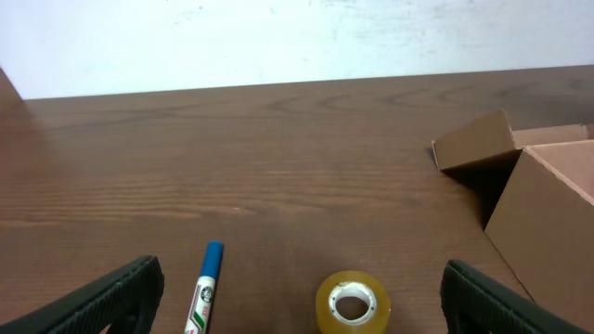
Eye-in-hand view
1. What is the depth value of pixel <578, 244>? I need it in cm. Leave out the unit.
19.0
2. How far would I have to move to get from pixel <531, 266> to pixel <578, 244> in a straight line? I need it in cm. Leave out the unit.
5.3
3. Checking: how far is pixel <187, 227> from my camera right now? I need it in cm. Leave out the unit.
32.1
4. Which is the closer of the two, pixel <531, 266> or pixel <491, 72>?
pixel <531, 266>
